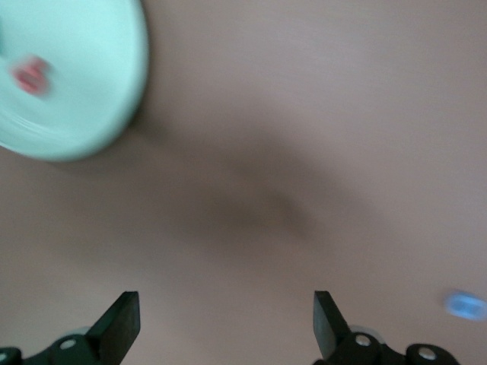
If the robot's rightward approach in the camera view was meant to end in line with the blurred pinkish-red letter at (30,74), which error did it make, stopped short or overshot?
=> Overshot.
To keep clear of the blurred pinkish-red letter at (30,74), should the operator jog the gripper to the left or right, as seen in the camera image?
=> Right.
